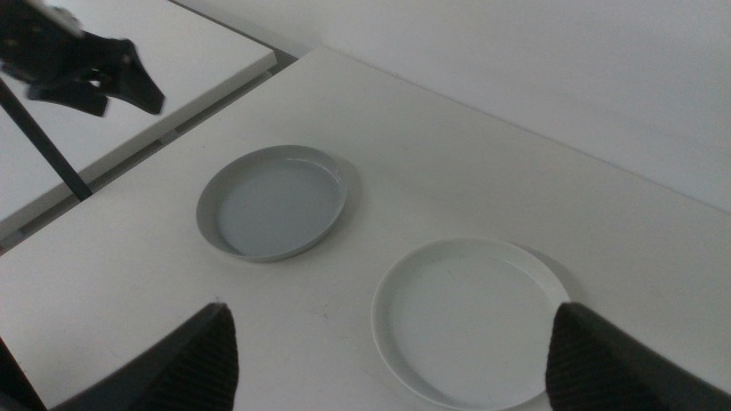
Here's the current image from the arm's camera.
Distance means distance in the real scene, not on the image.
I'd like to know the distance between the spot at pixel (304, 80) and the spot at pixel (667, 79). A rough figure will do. 49 centimetres.
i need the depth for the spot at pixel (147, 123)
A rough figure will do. 77 centimetres.
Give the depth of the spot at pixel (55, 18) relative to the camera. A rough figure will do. 40 centimetres.
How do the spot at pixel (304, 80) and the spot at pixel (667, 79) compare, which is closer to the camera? The spot at pixel (667, 79).
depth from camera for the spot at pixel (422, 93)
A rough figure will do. 75 centimetres.
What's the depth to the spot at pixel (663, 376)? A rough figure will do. 8 centimetres.
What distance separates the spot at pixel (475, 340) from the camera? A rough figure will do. 48 centimetres.
